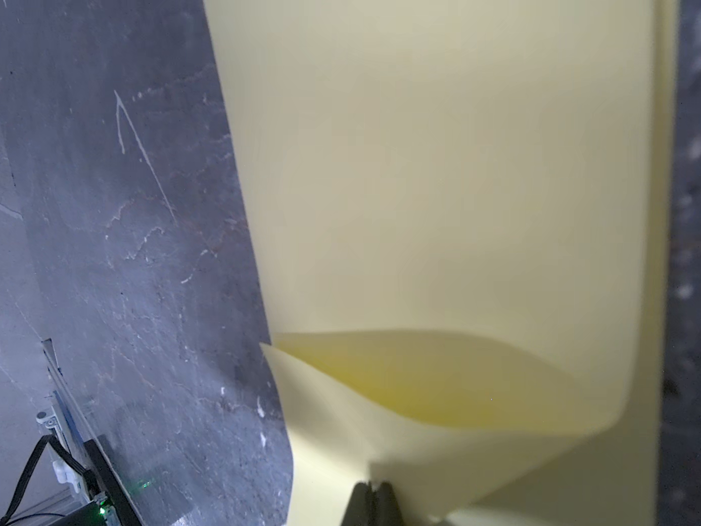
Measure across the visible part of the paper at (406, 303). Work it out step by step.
Physical span ≈ 10.0 cm
Opposite edges: (264, 303), (665, 303)
Apparent span = 665 − 264 = 401 px
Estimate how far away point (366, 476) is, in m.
0.097
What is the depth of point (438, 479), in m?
0.081
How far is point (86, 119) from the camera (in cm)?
18.3
